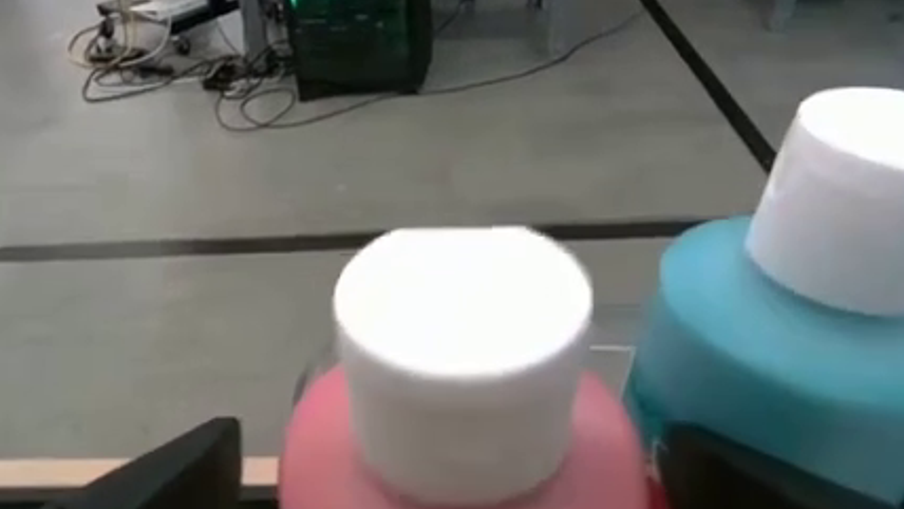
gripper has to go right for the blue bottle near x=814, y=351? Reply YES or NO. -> YES
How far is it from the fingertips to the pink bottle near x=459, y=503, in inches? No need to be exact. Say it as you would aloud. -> one inch
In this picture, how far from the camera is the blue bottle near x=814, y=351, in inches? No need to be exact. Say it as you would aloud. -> three inches
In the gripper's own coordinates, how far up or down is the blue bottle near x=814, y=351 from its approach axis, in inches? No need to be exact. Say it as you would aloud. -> one inch up
